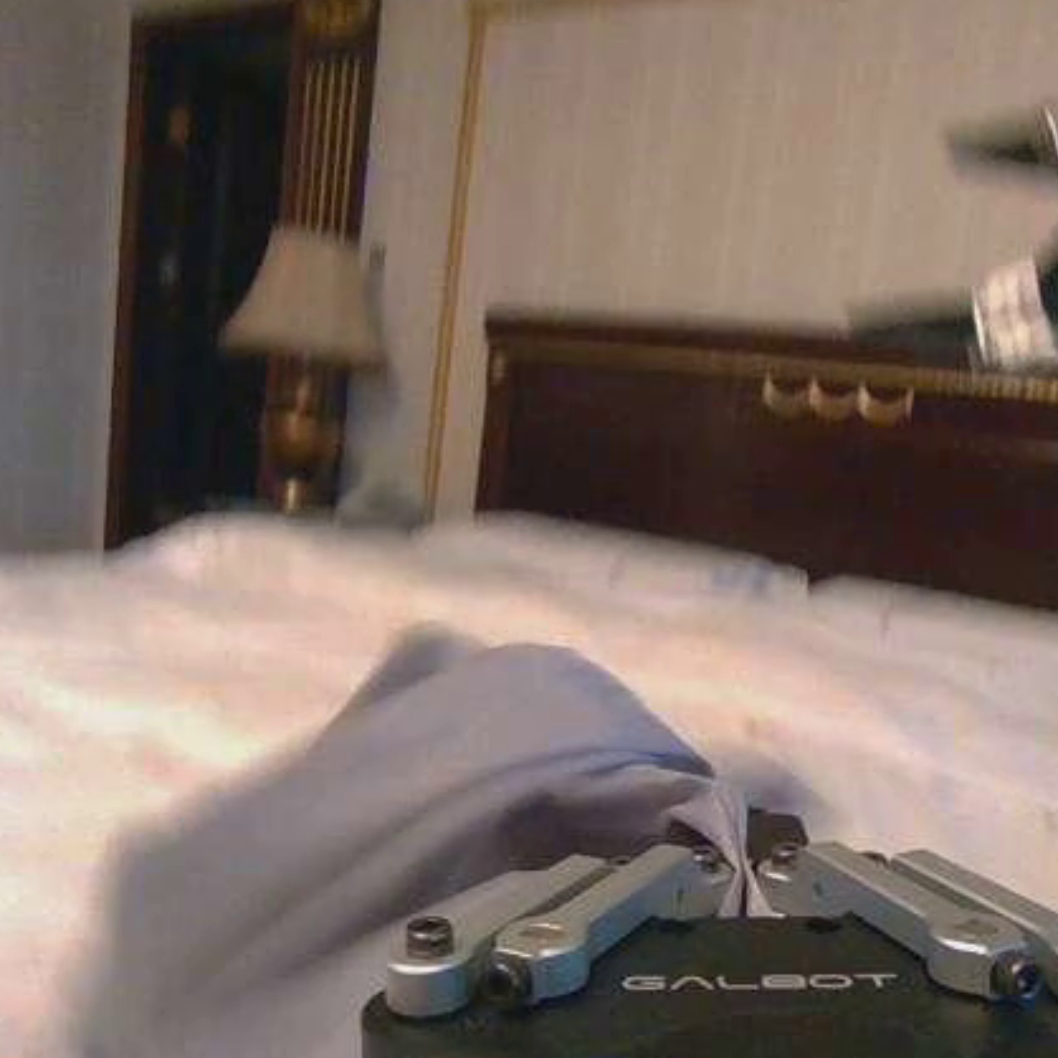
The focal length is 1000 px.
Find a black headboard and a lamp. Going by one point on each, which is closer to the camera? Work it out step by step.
Black headboard: at (925, 489), depth ~ 205.4 cm
Lamp: at (307, 302), depth ~ 254.9 cm
Depths: 205.4 < 254.9
Closer: black headboard
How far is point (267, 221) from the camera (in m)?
3.51
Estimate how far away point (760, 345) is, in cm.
221.6
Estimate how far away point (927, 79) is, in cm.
206.2
